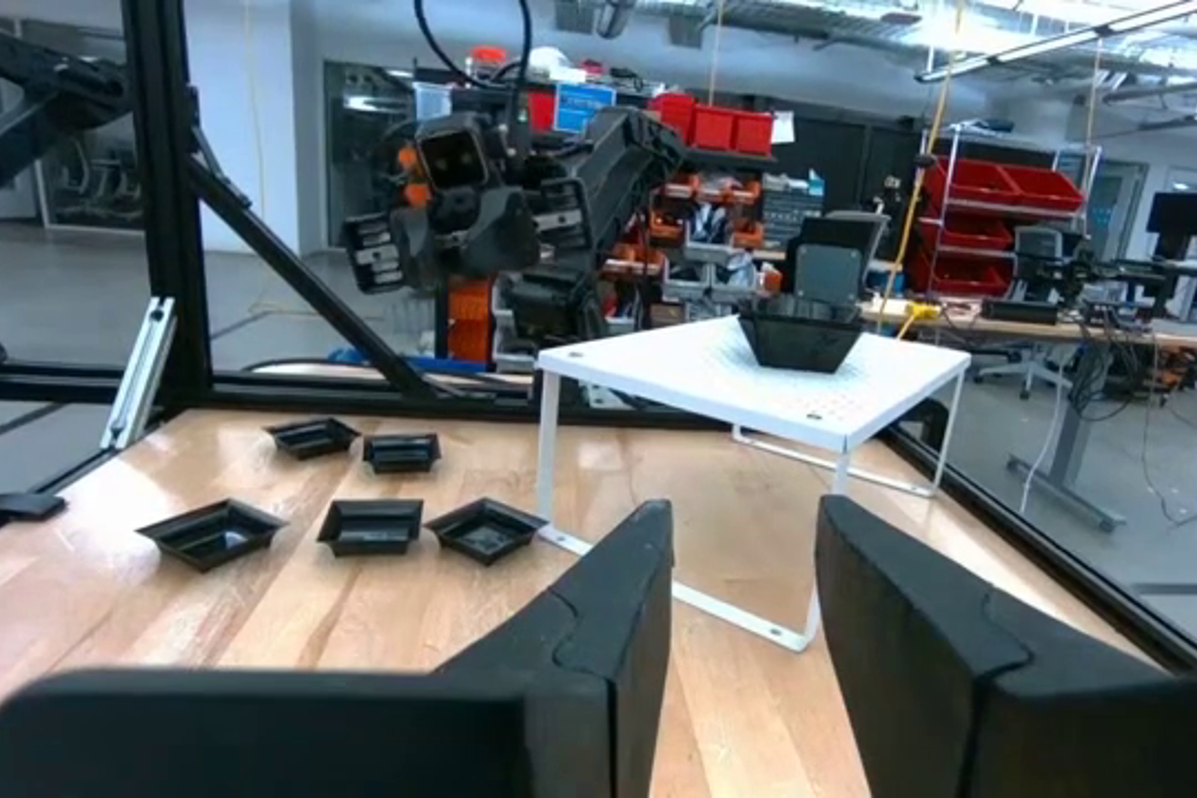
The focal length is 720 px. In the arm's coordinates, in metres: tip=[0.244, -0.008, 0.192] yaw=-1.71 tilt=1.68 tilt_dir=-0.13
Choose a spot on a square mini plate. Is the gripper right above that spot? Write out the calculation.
Square mini plate: pixel (371, 528)
Spot straight below the gripper: below the picture
Offset right in the picture ≈ -0.197 m
Offset up in the picture ≈ 0.345 m
Picture right, in the arm's axes = (cos(yaw), sin(yaw)) = (cos(-1.71), sin(-1.71)) = (-0.139, -0.990)
Picture up, in the arm's axes = (-sin(yaw), cos(yaw)) = (0.990, -0.139)
Move = offset right × picture right + offset up × picture up = -0.197 × (-0.139, -0.990) + 0.345 × (0.990, -0.139) = (0.369, 0.147) m
Goal = tip + move = (0.244, -0.008) + (0.369, 0.147) = (0.613, 0.139) m
Length of the move = √(0.369² + 0.147²) = 0.397 m
Lined up (within 0.02 m)? 0.397 ≥ 0.02, so no
